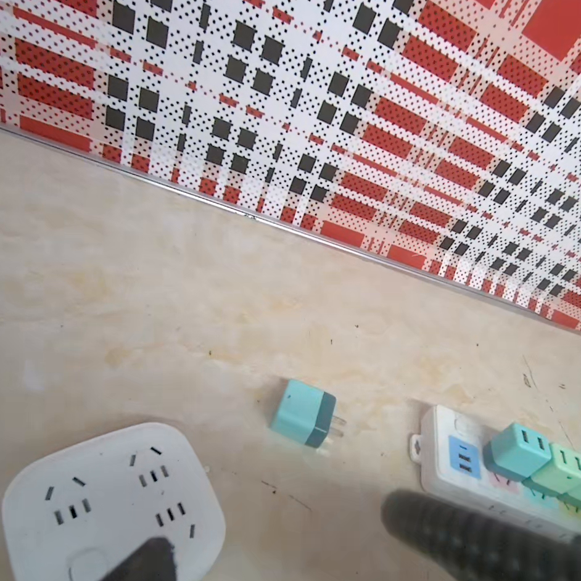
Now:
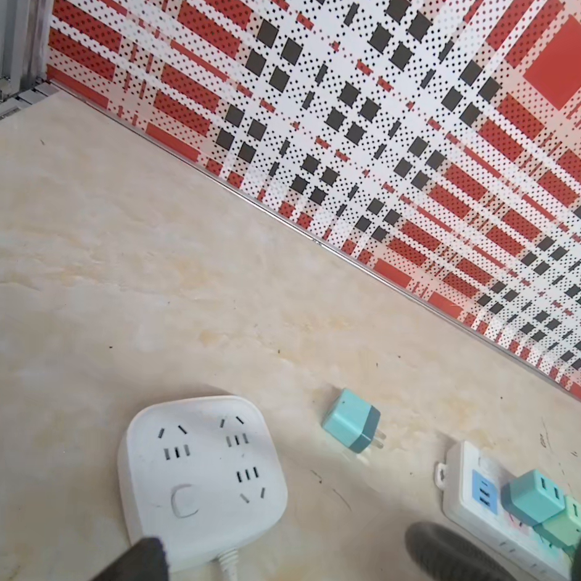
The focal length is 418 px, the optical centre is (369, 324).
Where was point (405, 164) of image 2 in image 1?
[328, 108]
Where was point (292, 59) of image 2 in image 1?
[165, 4]
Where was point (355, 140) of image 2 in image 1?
[265, 91]
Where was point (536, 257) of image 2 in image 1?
[494, 185]
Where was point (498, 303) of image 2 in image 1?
[462, 244]
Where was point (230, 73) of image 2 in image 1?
[97, 36]
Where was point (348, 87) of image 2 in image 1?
[240, 27]
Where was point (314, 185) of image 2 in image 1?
[232, 152]
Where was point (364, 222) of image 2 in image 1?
[299, 183]
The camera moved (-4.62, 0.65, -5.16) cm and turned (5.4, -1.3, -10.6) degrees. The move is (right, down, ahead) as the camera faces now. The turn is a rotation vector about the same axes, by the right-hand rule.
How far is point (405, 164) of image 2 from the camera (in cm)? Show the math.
In image 1: (328, 108)
Lens distortion: small, but non-square pixels can throw off triangulation
Depth by eye: about 58.1 cm
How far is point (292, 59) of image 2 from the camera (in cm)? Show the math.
In image 1: (165, 4)
Lens distortion: small, but non-square pixels can throw off triangulation
Depth by eye: about 49.6 cm
